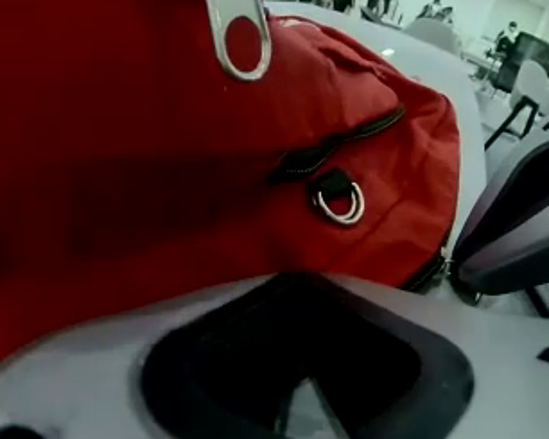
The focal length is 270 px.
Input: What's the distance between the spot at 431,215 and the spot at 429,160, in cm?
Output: 4.9 cm
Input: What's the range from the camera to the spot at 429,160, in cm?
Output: 17.2 cm
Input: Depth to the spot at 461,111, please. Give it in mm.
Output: 309 mm
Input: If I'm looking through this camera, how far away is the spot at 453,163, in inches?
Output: 6.9 in
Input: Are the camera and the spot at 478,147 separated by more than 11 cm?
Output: yes
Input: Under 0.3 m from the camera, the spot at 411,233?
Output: yes
